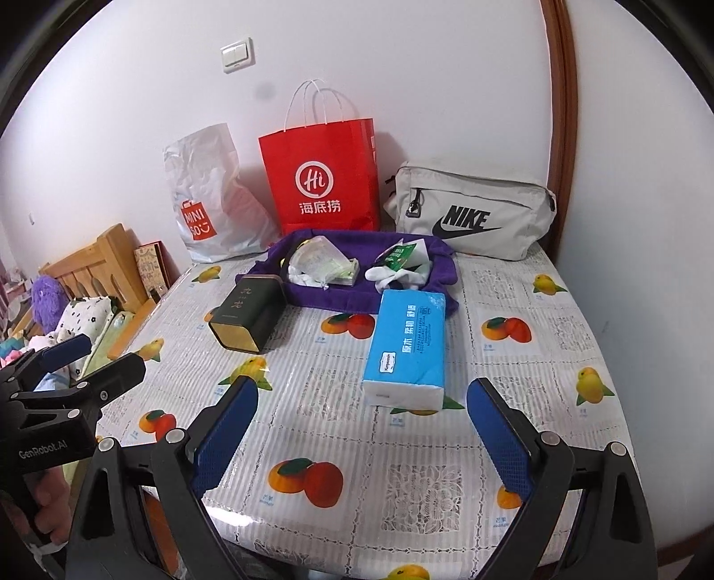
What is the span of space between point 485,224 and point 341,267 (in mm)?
296

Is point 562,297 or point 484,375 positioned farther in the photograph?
point 562,297

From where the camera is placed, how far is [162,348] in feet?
1.36

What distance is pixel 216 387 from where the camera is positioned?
0.34 meters

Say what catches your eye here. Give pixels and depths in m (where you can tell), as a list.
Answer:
- clear pouch (320, 262)
- dark green tin (251, 316): 0.368 m
- fruit-print tablecloth (358, 445): 0.276 m
- blue tissue pack (408, 345): 0.304 m
- purple cloth tray (329, 300): 0.442 m
- grey Nike pouch (467, 209): 0.496 m

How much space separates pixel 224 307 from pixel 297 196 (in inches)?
12.22

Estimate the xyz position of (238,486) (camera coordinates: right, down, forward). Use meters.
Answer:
(-0.141, 0.207, 0.237)

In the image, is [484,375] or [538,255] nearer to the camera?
[484,375]

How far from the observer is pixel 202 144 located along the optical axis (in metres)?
0.42

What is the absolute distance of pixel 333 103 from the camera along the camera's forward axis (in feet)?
1.72

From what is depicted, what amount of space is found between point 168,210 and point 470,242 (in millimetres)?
916

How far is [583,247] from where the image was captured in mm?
509

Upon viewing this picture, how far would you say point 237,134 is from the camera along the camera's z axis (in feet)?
1.88

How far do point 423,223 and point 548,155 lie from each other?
43.4 cm

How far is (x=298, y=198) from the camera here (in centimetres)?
56.9

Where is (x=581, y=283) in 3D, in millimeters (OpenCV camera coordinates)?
(552, -52, 531)

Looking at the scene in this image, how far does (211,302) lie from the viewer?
500mm

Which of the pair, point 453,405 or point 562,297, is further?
point 562,297
